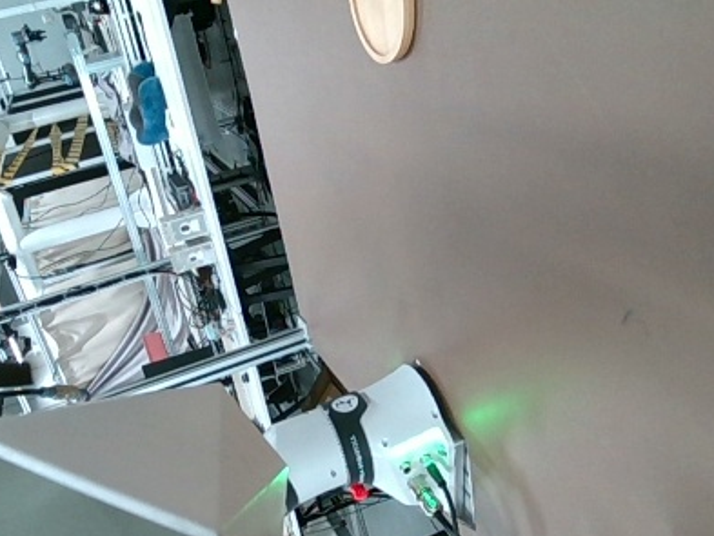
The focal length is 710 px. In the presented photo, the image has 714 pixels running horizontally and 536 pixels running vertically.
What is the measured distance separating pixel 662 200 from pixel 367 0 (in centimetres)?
43.5

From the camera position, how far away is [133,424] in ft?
0.513

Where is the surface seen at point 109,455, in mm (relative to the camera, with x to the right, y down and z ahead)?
(-51, 38, 138)

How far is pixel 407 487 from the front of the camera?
996 millimetres

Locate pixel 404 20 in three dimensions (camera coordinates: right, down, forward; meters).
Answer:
(0.046, -0.245, 0.724)

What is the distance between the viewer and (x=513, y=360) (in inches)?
29.13

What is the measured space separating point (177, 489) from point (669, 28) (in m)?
0.416

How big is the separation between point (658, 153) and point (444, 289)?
40.7 centimetres

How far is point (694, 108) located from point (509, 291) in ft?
0.992

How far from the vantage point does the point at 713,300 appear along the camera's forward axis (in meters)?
0.462

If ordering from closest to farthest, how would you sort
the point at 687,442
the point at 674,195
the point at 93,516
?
the point at 93,516
the point at 674,195
the point at 687,442

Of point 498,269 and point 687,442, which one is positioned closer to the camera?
point 687,442

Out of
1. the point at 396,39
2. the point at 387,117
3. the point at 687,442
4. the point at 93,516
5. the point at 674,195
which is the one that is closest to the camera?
the point at 93,516

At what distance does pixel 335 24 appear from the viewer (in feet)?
3.028

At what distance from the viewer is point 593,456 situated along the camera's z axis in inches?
25.55

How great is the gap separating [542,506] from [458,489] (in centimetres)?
24.5

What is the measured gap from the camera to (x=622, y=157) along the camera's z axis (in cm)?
50.4

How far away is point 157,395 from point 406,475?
0.861 metres

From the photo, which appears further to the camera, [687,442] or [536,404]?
[536,404]

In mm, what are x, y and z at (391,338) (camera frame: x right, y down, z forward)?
(53, 112, 1100)

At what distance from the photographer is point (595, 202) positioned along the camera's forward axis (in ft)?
1.788

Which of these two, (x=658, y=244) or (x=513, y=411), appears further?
(x=513, y=411)

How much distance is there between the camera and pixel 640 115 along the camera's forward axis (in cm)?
47.7
